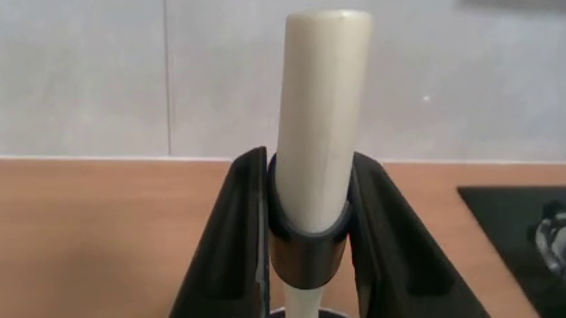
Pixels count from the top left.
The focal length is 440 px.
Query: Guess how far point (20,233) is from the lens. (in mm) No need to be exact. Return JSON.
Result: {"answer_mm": 580}
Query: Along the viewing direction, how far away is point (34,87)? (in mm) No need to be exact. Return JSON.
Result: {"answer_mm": 667}
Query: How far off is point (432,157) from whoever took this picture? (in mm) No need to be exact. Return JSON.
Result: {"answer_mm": 823}
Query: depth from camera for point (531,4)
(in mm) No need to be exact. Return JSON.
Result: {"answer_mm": 647}
